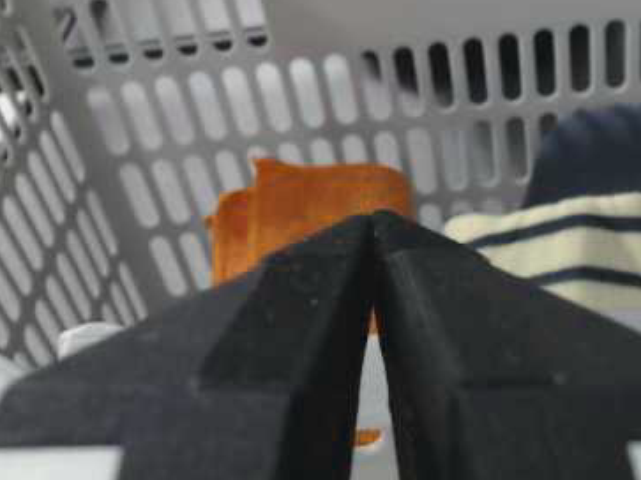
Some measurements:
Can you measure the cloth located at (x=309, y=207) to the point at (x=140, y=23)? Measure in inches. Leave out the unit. 3.8
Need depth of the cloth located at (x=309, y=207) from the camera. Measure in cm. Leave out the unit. 40.7
